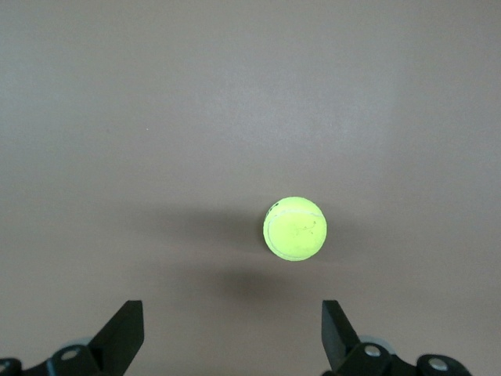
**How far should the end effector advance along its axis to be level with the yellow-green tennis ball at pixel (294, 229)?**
Approx. 5.4 inches.

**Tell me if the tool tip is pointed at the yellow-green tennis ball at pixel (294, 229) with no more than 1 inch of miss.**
no

